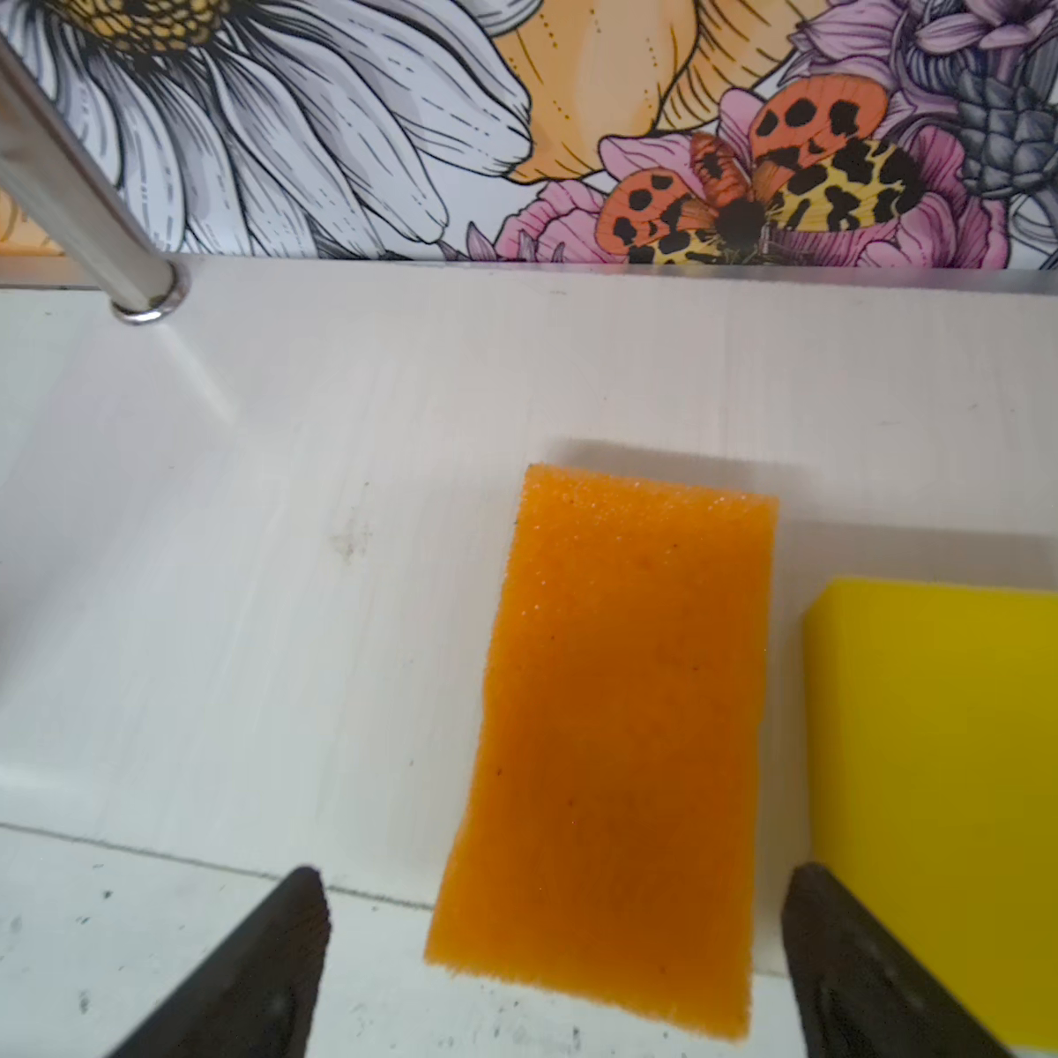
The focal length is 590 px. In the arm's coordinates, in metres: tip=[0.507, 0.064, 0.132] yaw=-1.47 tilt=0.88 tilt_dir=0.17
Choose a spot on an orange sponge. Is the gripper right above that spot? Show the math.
Orange sponge: pixel (599, 879)
Spot straight below the gripper: (577, 876)
Error right in the picture ≈ 0.004 m
Error up in the picture ≈ 0.000 m
Picture right, in the arm's axes = (cos(yaw), sin(yaw)) = (cos(-1.47), sin(-1.47)) = (0.101, -0.995)
Picture up, in the arm's axes = (-sin(yaw), cos(yaw)) = (0.995, 0.101)
Move = error right × picture right + error up × picture up = 0.004 × (0.101, -0.995) + 0.000 × (0.995, 0.101) = (0.000, -0.004) m
Goal = tip + move = (0.507, 0.064) + (0.000, -0.004) = (0.507, 0.060) m
Distance to move = √(0.000² + (-0.004)²) = 0.004 m
Lined up (within 0.02 m)? 0.004 < 0.02, so yes
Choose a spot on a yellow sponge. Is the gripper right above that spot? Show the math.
Yellow sponge: pixel (1009, 802)
Spot straight below the gripper: (577, 876)
Error right in the picture ≈ 0.093 m
Error up in the picture ≈ 0.015 m
Picture right, in the arm's axes = (cos(yaw), sin(yaw)) = (cos(-1.47), sin(-1.47)) = (0.101, -0.995)
Picture up, in the arm's axes = (-sin(yaw), cos(yaw)) = (0.995, 0.101)
Move = error right × picture right + error up × picture up = 0.093 × (0.101, -0.995) + 0.015 × (0.995, 0.101) = (0.024, -0.091) m
Goal = tip + move = (0.507, 0.064) + (0.024, -0.091) = (0.531, -0.027) m
Distance to move = √(0.024² + (-0.091)²) = 0.094 m
Lined up (within 0.02 m)? 0.094 ≥ 0.02, so no
